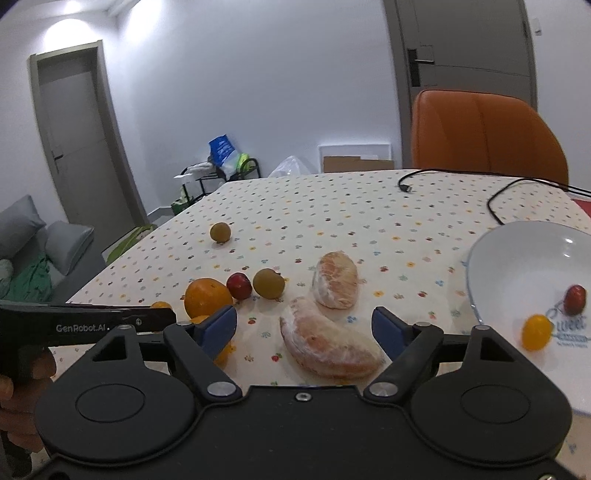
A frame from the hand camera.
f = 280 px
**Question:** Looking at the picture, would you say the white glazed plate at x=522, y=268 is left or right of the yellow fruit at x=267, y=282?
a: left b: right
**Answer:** b

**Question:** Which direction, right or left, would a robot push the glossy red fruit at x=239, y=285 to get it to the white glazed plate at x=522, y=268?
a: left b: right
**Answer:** b

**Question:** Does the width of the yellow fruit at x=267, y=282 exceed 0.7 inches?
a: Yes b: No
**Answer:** a

